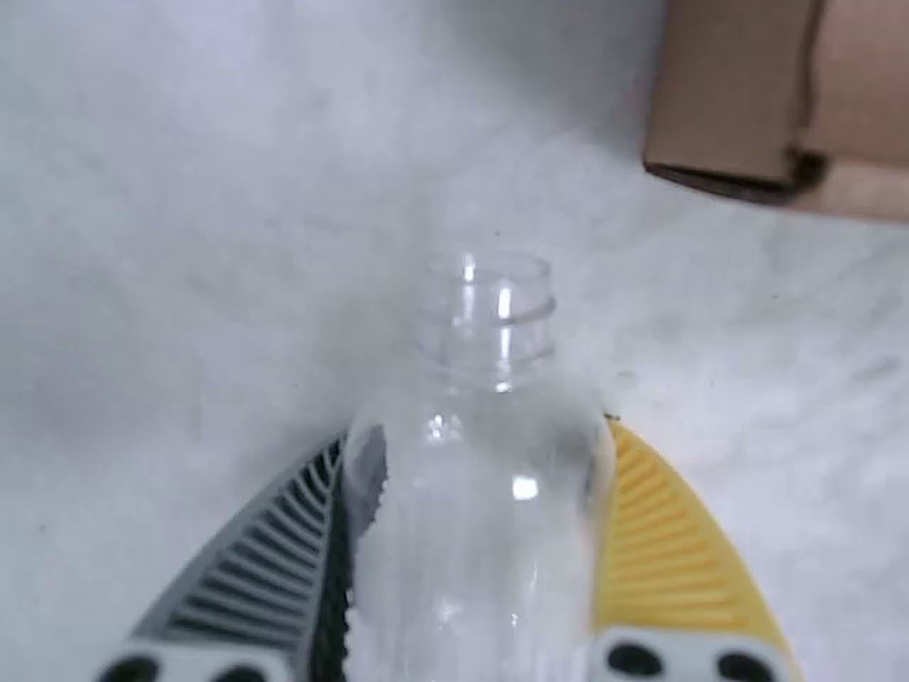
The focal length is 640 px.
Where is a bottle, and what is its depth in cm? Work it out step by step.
Pixel: (477, 461)
Endpoints: (344, 467), (612, 467)
Span in pixels = 612 - 344 = 268 px
Actual span: about 5.7 cm
Depth = focal length * actual span / span in pixels = 640 * 5.7 / 268 = 13.6 cm
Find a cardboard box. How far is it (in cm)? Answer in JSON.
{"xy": [781, 95], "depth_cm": 5.9}
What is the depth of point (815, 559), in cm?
13.2
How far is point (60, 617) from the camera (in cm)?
14.0
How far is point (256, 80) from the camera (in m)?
0.108
